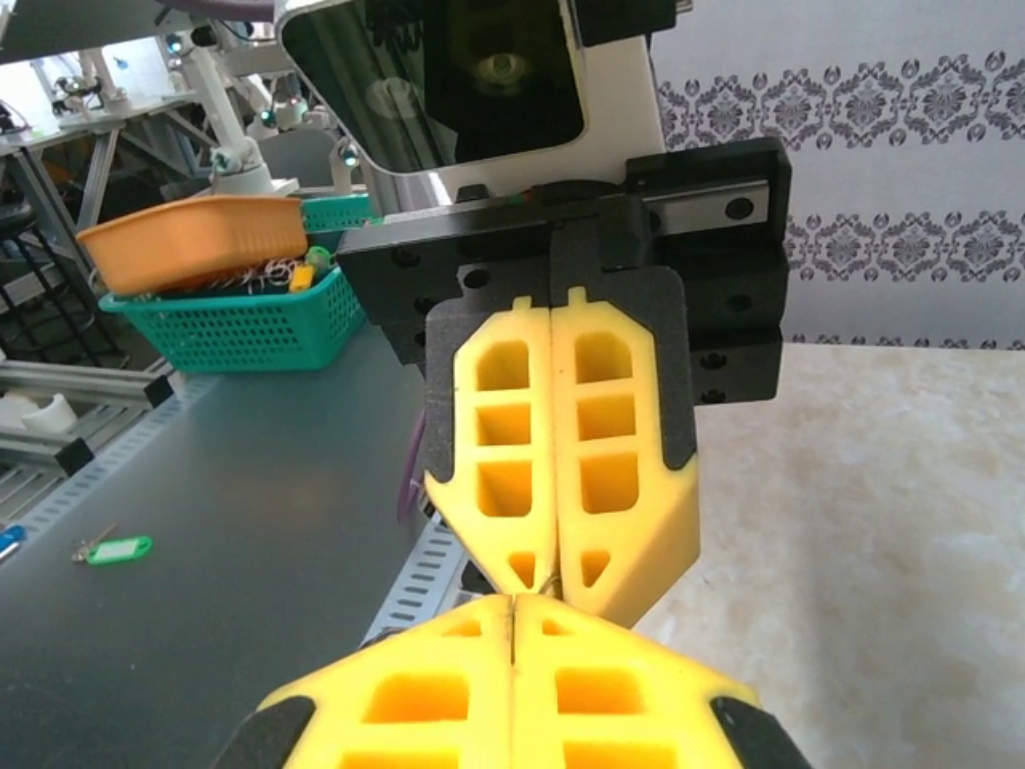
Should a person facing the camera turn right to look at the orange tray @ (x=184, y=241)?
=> yes
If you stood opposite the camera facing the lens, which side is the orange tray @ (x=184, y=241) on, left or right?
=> right
